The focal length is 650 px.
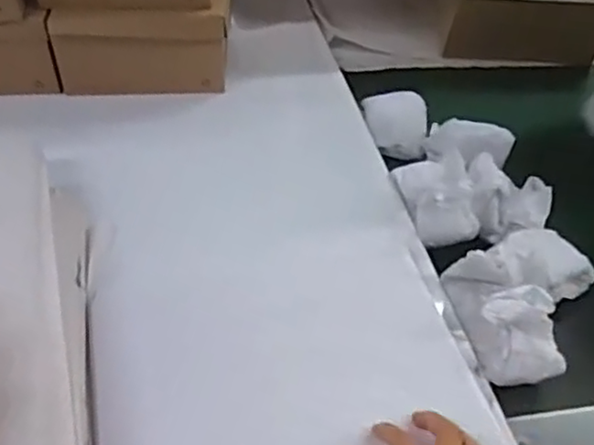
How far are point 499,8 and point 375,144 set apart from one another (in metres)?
0.348

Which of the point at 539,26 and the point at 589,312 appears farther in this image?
the point at 539,26

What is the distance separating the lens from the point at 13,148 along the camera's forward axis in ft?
3.197

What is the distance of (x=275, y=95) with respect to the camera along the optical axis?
1016 millimetres

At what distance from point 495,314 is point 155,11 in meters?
0.604

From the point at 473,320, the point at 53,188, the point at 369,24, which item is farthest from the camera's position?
the point at 369,24

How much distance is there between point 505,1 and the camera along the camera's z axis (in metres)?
1.082

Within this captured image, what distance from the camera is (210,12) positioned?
0.921 meters

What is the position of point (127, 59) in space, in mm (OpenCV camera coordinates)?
(-255, -246, 959)

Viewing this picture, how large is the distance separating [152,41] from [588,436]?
735mm

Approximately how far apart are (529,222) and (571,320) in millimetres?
129

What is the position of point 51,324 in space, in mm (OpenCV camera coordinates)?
(-223, 93, 576)

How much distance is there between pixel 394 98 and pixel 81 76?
1.571 ft

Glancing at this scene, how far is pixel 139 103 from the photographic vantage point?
1001 millimetres

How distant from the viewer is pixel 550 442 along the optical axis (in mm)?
637

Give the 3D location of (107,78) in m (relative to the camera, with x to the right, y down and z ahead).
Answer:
(-0.292, -0.222, 0.980)

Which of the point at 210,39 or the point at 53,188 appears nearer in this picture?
the point at 53,188

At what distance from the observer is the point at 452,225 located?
2.611 feet

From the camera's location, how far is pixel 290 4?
1297 millimetres

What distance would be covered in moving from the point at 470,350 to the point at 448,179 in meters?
0.204

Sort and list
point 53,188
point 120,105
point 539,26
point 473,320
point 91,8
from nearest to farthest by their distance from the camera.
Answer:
point 473,320
point 53,188
point 91,8
point 120,105
point 539,26

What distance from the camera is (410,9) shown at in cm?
125.8

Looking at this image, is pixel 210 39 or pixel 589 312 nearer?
pixel 589 312
